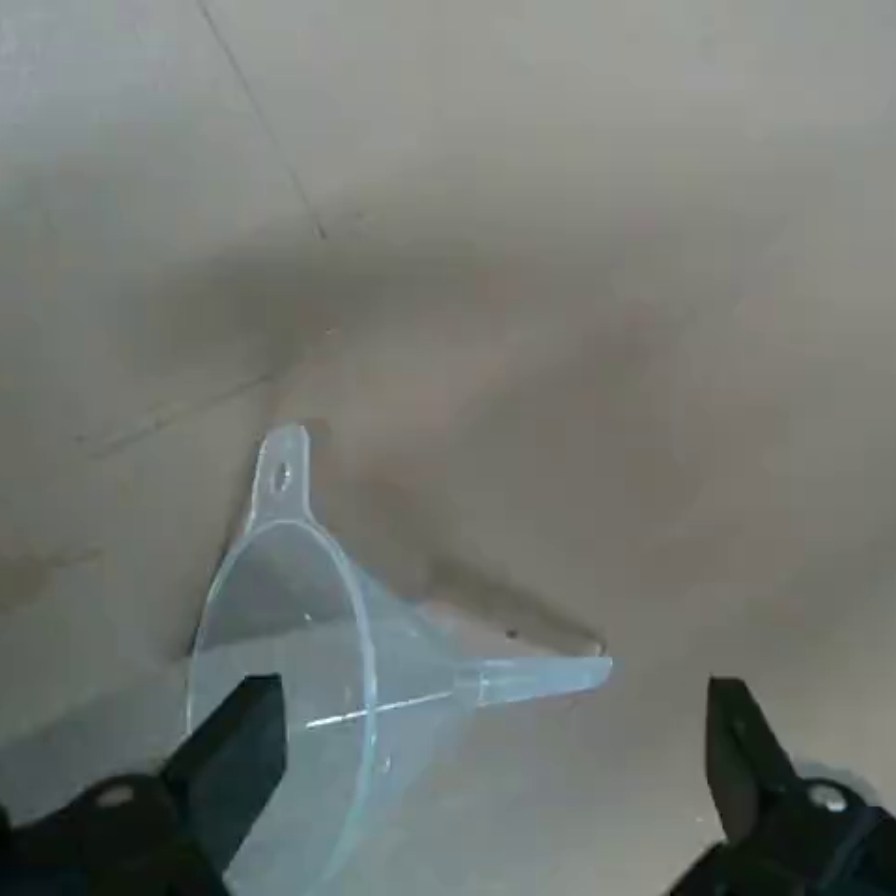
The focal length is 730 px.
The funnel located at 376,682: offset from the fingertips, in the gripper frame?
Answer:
1.7 inches left / 1.1 inches down / 2.5 inches forward
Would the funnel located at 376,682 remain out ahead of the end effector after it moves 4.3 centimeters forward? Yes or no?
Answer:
yes
